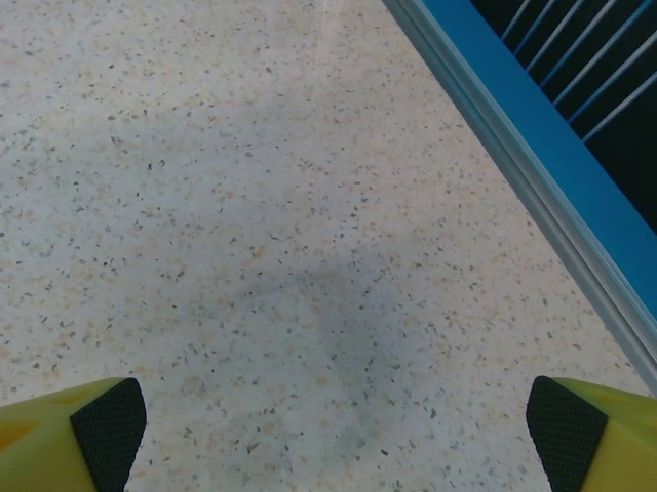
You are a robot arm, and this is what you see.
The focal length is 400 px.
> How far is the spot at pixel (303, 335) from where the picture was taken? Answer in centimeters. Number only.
18.7
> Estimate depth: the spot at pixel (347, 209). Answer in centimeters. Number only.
22.2
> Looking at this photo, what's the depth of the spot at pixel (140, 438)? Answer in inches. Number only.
3.6
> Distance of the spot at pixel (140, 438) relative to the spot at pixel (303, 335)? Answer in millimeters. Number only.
100
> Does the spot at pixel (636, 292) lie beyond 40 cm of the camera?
no
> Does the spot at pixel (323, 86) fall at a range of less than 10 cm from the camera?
no
